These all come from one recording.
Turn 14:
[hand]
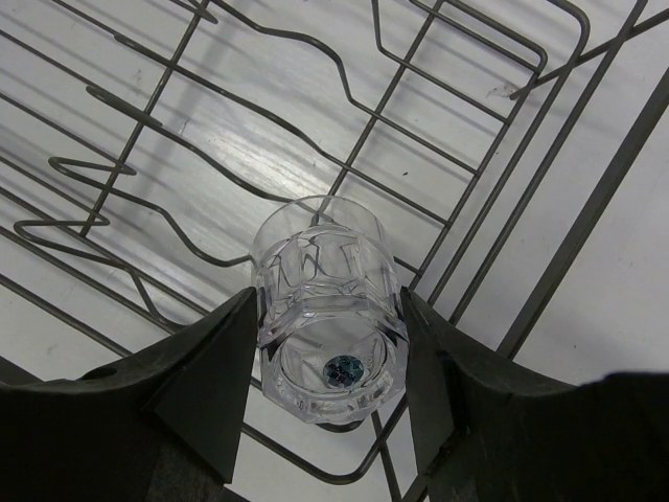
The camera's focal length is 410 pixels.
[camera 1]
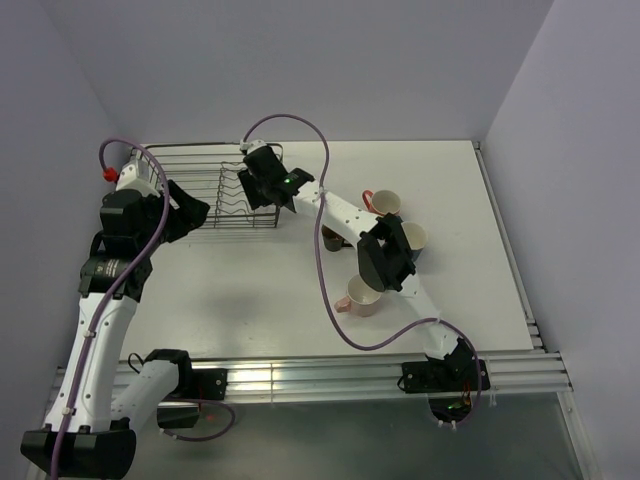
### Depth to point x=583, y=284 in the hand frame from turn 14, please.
approximately 9 in

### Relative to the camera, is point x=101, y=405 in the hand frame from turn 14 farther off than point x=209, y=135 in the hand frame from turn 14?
no

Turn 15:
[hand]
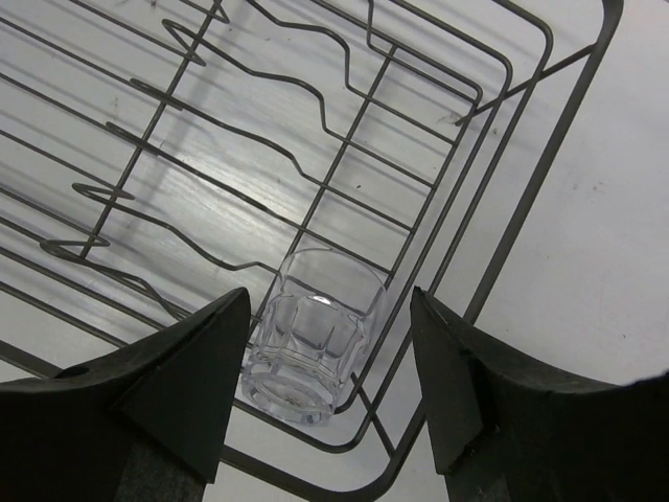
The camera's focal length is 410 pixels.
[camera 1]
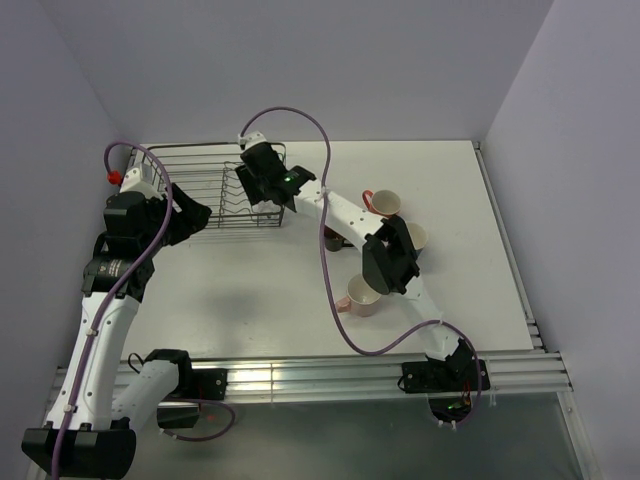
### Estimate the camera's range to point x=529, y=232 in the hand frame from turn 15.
approximately 11 in

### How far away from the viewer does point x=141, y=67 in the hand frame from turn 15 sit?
approximately 10 in

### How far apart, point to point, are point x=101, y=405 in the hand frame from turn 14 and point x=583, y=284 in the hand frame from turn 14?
approximately 10 in

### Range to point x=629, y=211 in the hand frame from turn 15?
approximately 11 in

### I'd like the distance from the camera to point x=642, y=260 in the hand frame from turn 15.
approximately 11 in

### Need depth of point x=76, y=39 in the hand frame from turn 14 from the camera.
approximately 9 in

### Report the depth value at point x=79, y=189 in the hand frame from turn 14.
approximately 10 in

